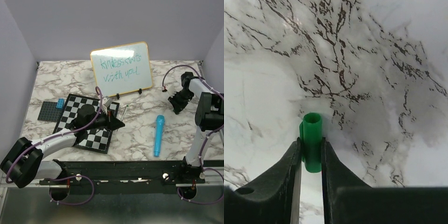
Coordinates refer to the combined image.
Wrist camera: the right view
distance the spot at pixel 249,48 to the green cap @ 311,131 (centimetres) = 5
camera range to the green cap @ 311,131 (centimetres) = 13
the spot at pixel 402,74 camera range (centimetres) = 12
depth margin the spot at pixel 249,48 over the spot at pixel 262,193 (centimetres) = 4
